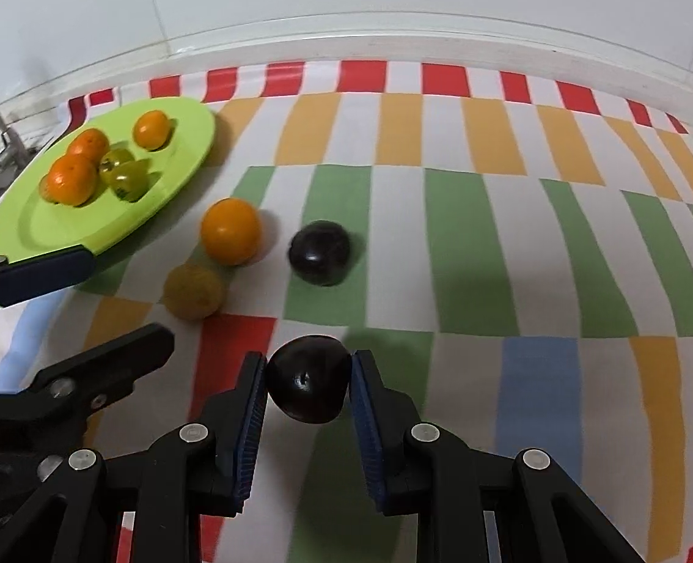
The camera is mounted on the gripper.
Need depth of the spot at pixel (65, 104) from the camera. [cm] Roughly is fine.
33

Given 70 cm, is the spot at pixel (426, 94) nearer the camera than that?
Yes.

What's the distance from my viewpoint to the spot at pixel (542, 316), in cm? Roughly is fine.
16

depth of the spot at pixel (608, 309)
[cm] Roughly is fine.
16

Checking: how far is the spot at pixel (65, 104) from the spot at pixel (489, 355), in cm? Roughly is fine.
51

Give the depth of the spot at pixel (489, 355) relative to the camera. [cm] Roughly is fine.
15

